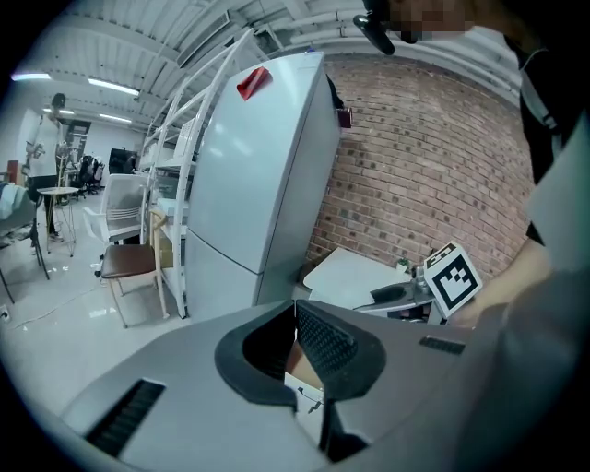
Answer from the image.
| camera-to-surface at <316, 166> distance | 58.9 cm |
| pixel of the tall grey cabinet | <248, 183> |
